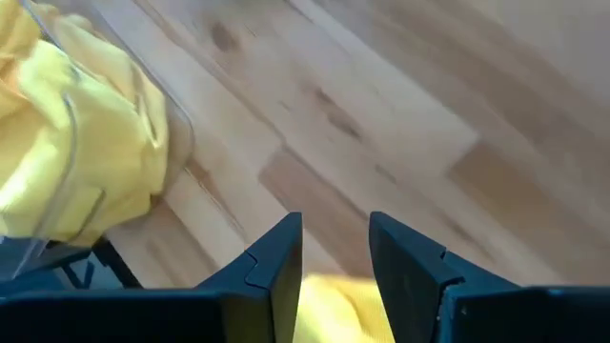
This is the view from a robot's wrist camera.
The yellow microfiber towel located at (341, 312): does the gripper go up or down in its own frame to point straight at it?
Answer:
down
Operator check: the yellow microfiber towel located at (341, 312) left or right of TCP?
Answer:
right
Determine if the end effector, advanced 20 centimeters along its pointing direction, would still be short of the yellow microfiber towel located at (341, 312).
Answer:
no
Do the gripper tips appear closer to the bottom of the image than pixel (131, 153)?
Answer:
yes
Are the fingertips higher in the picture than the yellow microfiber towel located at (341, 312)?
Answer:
yes
